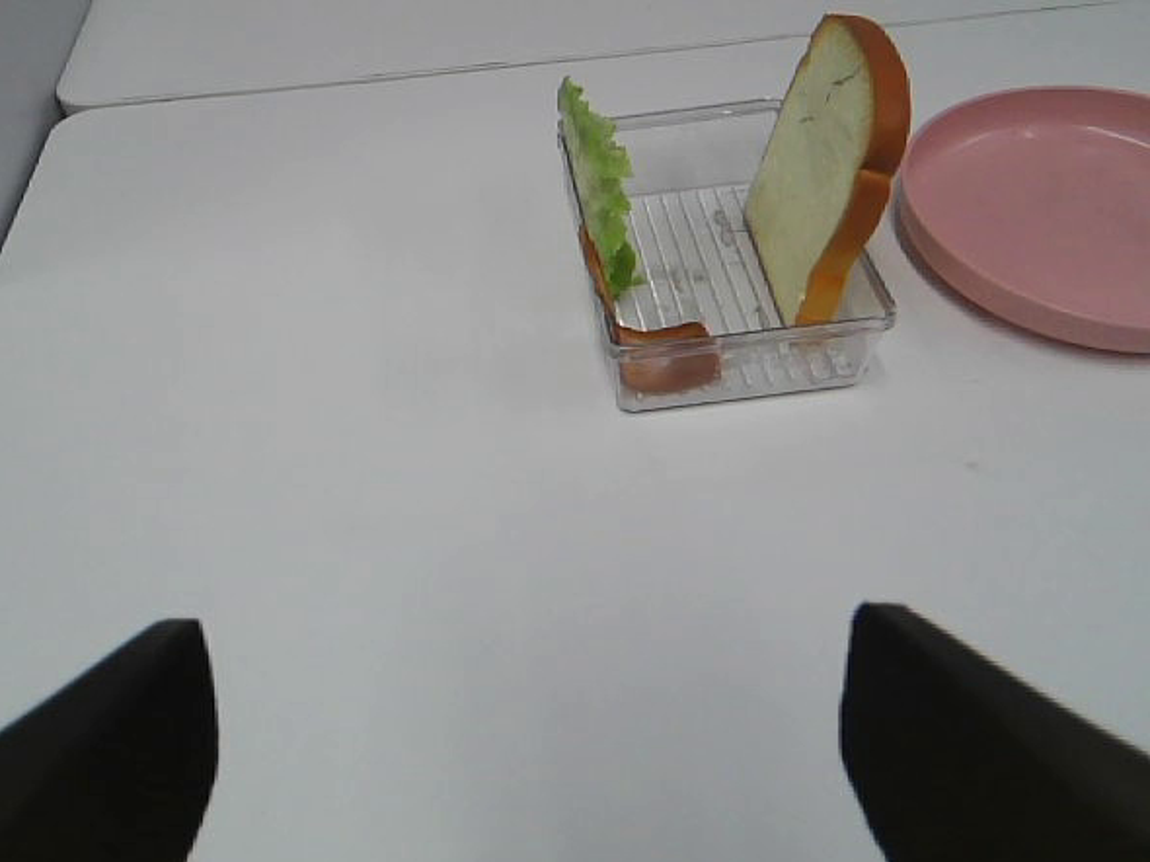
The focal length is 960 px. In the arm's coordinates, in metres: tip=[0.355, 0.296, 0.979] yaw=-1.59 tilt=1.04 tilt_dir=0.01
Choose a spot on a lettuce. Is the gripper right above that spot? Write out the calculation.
Lettuce: pixel (599, 186)
Spot straight below the gripper: below the image
Offset right in the image ≈ 0.034 m
Offset up in the image ≈ 0.343 m
Image right, in the arm's axes = (cos(yaw), sin(yaw)) = (cos(-1.59), sin(-1.59)) = (-0.019, -1.000)
Image up, in the arm's axes = (-sin(yaw), cos(yaw)) = (1.000, -0.019)
Move = offset right · image right + offset up · image up = 0.034 · (-0.019, -1.000) + 0.343 · (1.000, -0.019) = (0.342, -0.041) m
Target = tip + move = (0.355, 0.296) + (0.342, -0.041) = (0.697, 0.255) m
Distance to move = √(0.342² + (-0.041)²) = 0.344 m
Lined up (within 0.02 m)? 0.344 ≥ 0.02, so no
